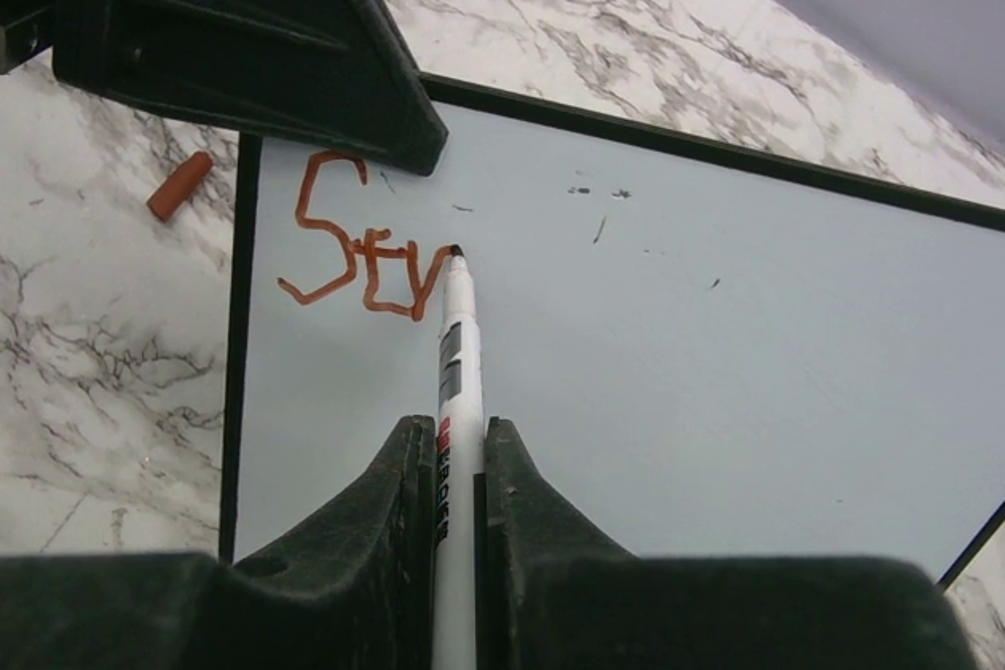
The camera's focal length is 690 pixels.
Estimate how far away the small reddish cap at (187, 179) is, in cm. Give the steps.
Actual size ≈ 4.2 cm
Opposite edges: (153, 214), (211, 156)
Size in the image = √((211 - 153)² + (214 - 156)²) = 82 px
Distance = focal length × actual size / size in the image = 690 × 4.2 / 82 = 35.3 cm
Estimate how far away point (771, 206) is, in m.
0.196
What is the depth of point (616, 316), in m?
0.212
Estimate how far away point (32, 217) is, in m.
0.329
